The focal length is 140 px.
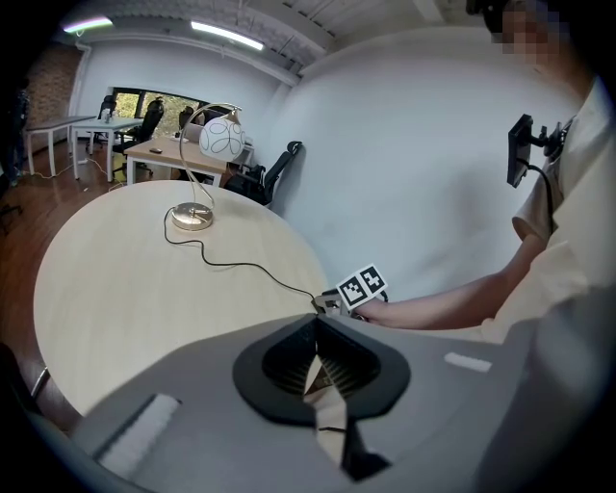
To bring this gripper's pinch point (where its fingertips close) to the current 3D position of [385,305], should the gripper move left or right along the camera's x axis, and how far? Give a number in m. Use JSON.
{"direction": "right", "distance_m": 0.161}

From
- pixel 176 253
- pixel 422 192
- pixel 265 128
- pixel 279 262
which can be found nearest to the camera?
pixel 176 253

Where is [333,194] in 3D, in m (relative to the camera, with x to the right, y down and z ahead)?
(0.179, -0.390, 1.052)

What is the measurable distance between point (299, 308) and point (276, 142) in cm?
255.9

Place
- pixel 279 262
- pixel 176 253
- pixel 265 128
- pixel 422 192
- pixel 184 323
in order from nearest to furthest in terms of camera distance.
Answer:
pixel 184 323 → pixel 176 253 → pixel 279 262 → pixel 422 192 → pixel 265 128

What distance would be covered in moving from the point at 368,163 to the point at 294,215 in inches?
32.96

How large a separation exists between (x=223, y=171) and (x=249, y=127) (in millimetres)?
2969

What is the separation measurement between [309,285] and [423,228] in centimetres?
58.5

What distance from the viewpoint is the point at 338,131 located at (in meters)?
1.060

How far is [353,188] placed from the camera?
0.913m

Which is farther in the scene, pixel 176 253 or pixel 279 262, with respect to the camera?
pixel 279 262

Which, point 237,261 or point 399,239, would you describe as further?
point 399,239

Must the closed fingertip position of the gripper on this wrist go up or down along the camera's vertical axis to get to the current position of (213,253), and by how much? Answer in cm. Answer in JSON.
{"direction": "up", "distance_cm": 2.9}

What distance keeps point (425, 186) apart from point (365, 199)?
1.154 feet

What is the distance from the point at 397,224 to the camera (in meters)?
0.682

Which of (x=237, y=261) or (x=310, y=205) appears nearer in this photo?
(x=237, y=261)

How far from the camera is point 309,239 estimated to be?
121.4cm

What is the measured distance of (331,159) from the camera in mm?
1097

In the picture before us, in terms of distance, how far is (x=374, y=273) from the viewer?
30.4cm

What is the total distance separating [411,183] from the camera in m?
0.627

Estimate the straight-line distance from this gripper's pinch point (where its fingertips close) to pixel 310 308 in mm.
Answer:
350

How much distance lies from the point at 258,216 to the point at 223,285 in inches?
16.95

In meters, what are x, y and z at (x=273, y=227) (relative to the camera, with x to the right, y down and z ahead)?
(-0.171, -0.086, 0.677)

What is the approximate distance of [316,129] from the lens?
1301mm

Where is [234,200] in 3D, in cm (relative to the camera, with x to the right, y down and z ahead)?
(-38.7, -23.2, 68.2)

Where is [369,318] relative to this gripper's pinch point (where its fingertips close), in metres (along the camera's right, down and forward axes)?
(0.129, 0.114, 0.191)

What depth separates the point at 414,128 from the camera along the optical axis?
587mm
